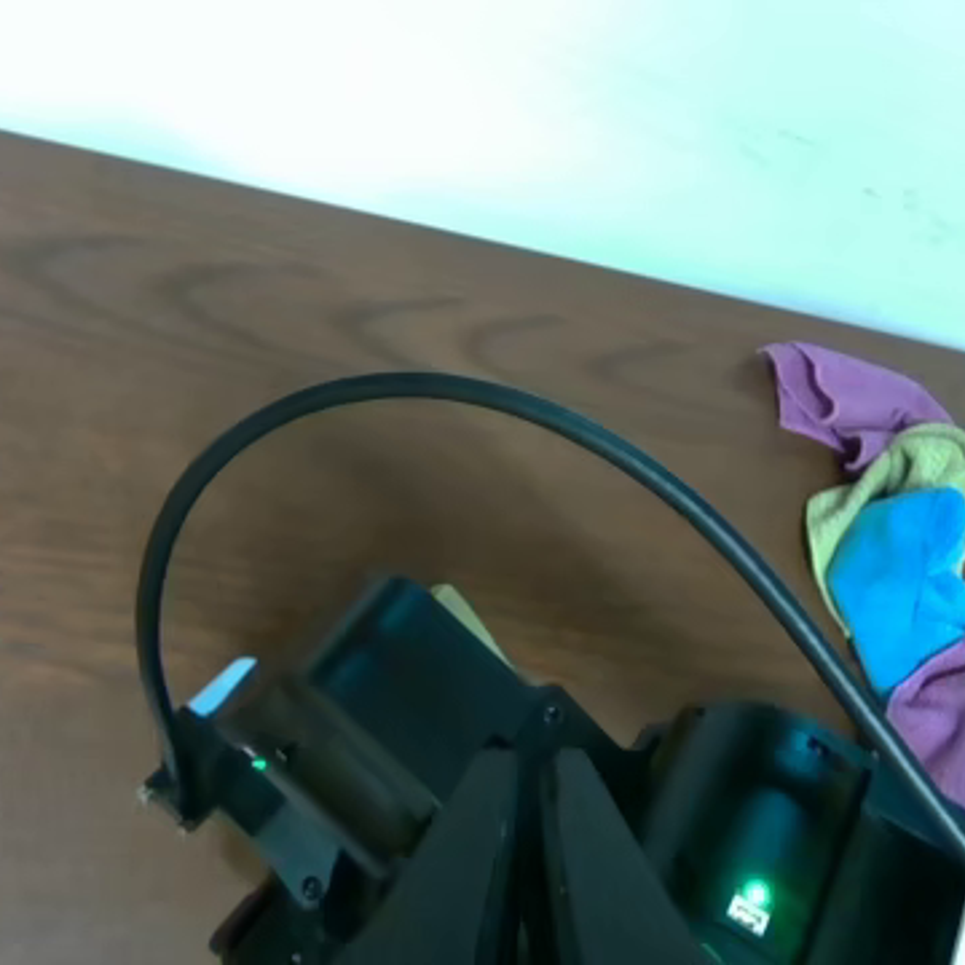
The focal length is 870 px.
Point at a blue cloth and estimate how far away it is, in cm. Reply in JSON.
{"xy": [907, 601], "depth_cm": 65.0}
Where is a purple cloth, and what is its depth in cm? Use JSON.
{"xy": [853, 403], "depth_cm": 74.1}
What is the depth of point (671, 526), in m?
0.644
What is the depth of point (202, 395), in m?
0.528
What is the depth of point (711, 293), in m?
0.788
